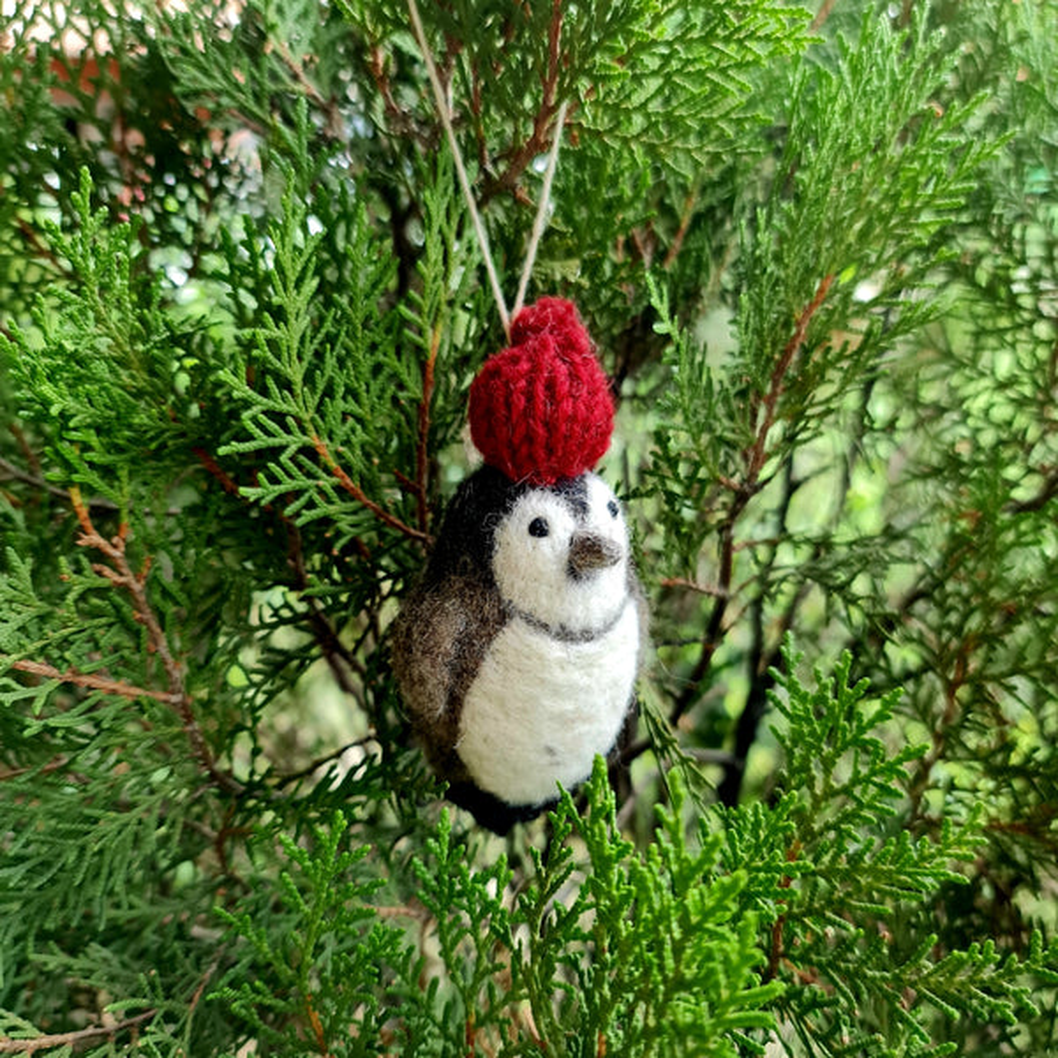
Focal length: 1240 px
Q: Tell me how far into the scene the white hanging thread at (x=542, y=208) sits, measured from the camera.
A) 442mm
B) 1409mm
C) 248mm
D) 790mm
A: C)
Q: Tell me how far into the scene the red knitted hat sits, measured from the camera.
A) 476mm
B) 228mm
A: B)
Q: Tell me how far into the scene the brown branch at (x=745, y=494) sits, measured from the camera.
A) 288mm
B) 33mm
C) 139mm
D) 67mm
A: A)
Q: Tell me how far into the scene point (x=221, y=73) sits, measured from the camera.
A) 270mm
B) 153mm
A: A)
